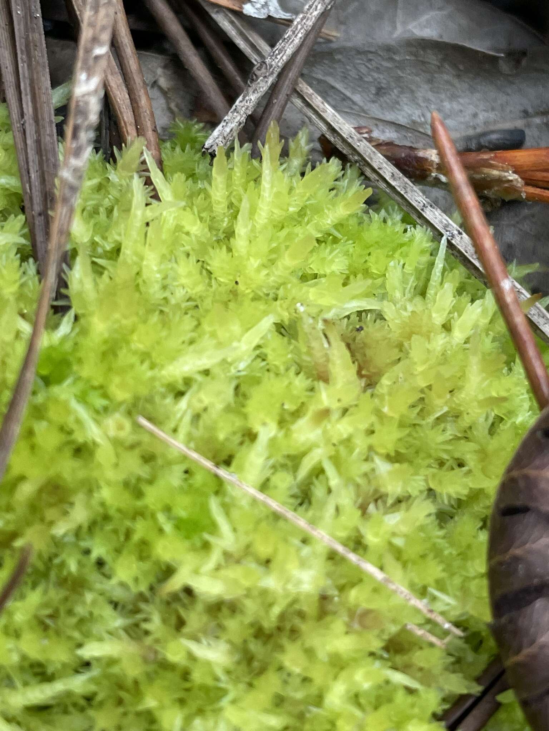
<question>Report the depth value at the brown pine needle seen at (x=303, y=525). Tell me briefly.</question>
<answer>Close to 86 millimetres.</answer>
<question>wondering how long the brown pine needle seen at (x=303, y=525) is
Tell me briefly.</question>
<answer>Roughly 42 millimetres.</answer>
